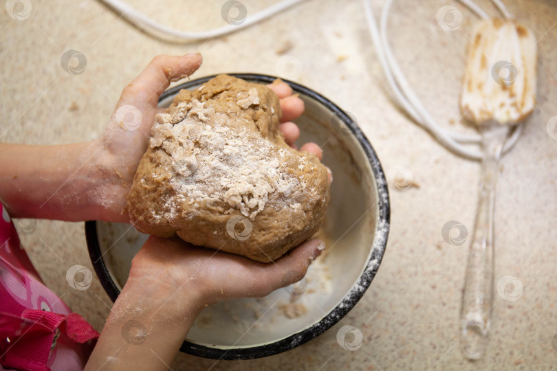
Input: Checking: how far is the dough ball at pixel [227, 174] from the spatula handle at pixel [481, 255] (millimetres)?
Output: The distance is about 226 millimetres.
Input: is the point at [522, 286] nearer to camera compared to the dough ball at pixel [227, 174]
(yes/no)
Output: no
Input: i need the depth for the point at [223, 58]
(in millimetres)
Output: Depth: 573 millimetres.
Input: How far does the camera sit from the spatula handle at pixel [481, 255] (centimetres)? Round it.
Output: Somewhere near 52 centimetres.
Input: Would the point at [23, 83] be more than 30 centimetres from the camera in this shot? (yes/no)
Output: yes
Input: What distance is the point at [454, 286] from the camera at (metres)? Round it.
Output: I'd say 0.52 metres.
